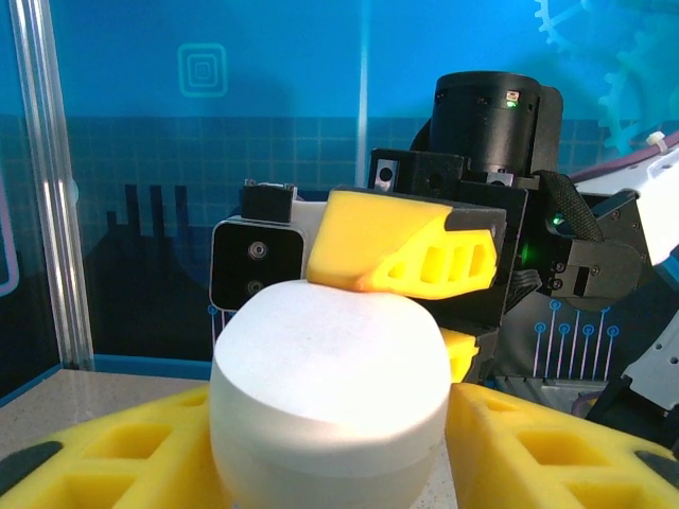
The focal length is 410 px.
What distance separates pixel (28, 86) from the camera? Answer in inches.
24.3in
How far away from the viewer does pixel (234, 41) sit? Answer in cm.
60.9cm
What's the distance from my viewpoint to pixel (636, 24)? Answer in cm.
55.9cm
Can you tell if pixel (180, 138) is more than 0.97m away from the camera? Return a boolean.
false
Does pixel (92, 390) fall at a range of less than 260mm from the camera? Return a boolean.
false
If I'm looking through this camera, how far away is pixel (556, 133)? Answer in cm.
23.3cm
